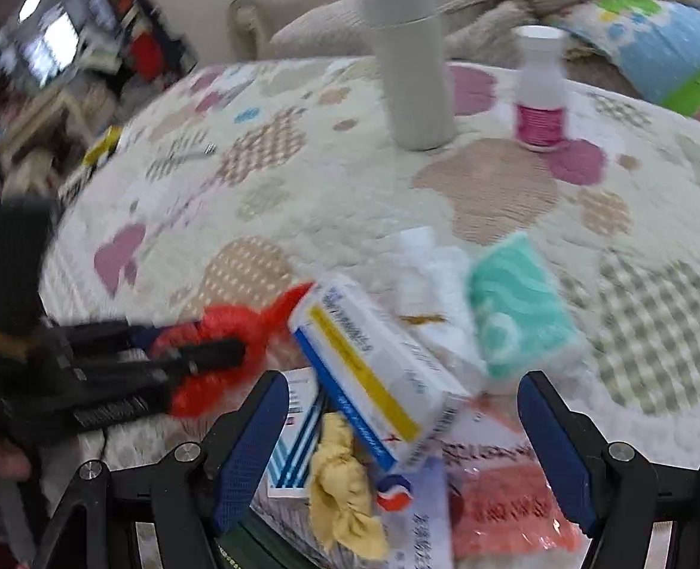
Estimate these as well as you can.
[request] distance from the orange-red foil sachet at (509, 514) to the knotted yellow wrapper at (344, 503)?
A) 13.8cm B) 7.5cm
[reply] B
[request] please estimate depth for the printed leaflet at (425, 544)
A) 5.8cm B) 12.7cm
[reply] B
[request] The spot at (533, 430) further away than the orange-red foil sachet at (509, 514)?
A) No B) Yes
[reply] A
[request] I'm trying to tell which is farther from the camera, the teal tissue pack at (519, 304) or the small pink-labelled bottle at (540, 96).
A) the small pink-labelled bottle B) the teal tissue pack
[reply] A
[request] From the camera's point of view, is the knotted yellow wrapper at (344, 503) more than 32cm away?
A) No B) Yes
[reply] A
[request] Nearer to camera: the white medicine box at (371, 364), or the spot at (440, 69)?
A) the white medicine box at (371, 364) B) the spot at (440, 69)
[reply] A
[request] What depth would a depth sensor at the camera report for the spot at (311, 273)?
A) 56.1cm B) 13.0cm C) 6.3cm D) 27.0cm
[reply] D
[request] depth of the spot at (266, 343) relative to the spot at (464, 273), how much more
A) 7.6cm B) 5.1cm
[reply] B
